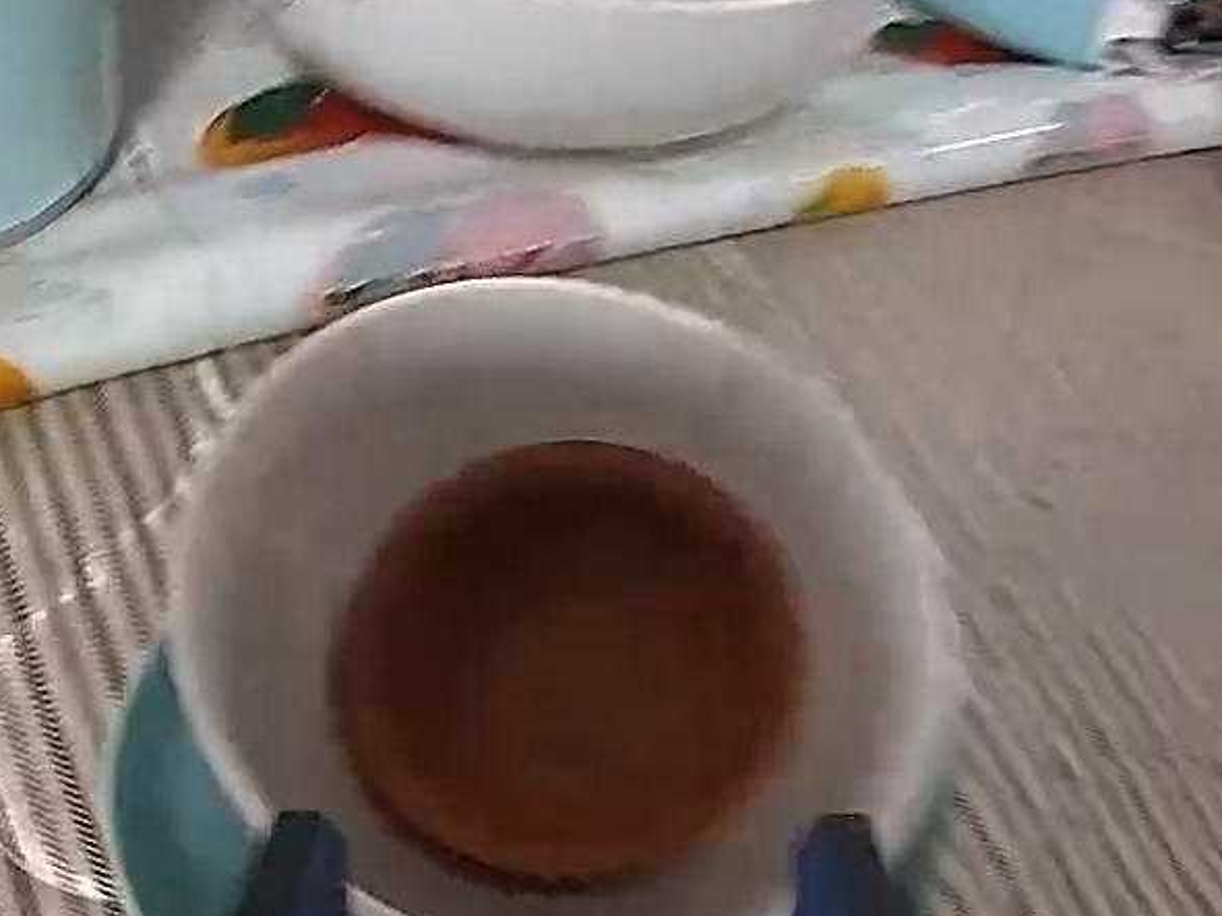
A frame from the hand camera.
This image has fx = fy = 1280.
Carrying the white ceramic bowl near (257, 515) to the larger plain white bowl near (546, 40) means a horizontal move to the right in the frame.
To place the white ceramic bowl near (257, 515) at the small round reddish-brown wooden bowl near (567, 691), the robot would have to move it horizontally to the right in the image.
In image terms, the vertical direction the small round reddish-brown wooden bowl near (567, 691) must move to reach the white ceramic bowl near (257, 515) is up.
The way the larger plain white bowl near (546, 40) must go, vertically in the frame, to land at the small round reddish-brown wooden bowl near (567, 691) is down.
